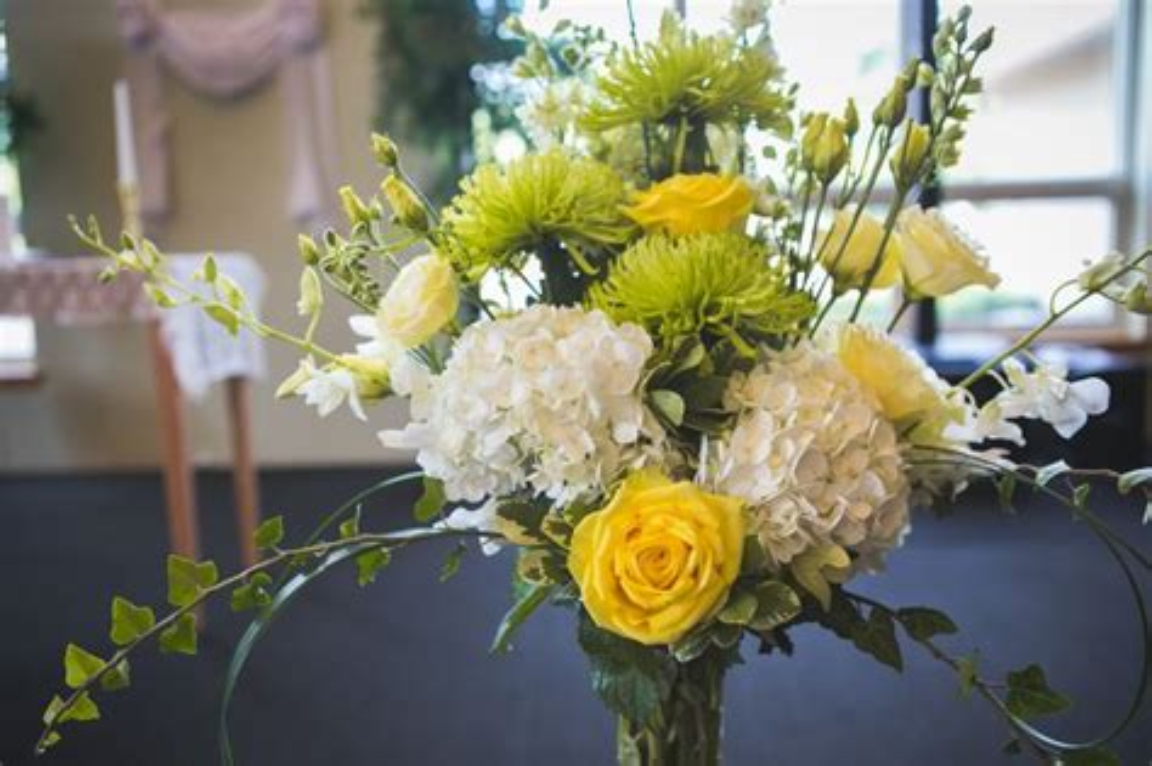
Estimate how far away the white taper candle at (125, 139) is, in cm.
226.9
